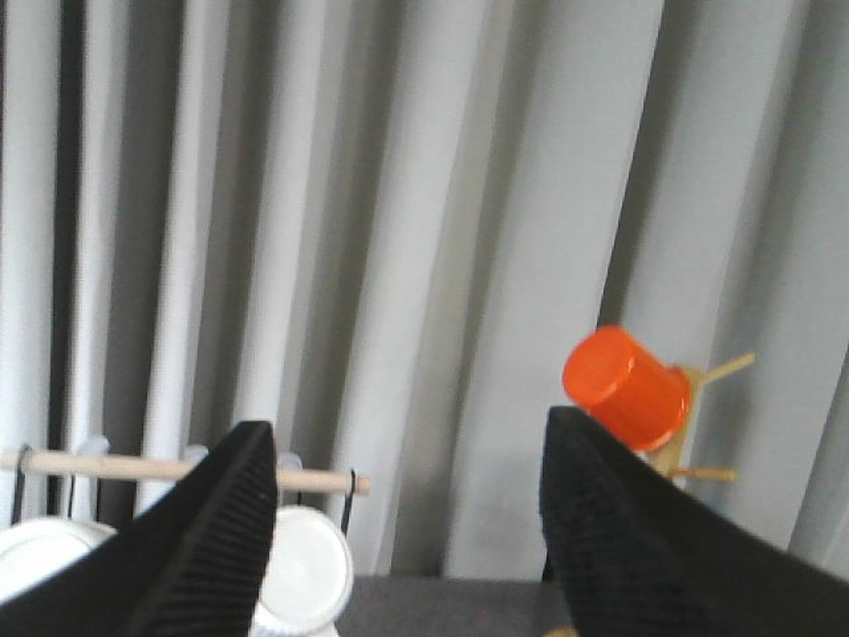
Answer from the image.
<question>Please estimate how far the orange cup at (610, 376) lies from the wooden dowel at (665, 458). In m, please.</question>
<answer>About 0.107 meters</answer>
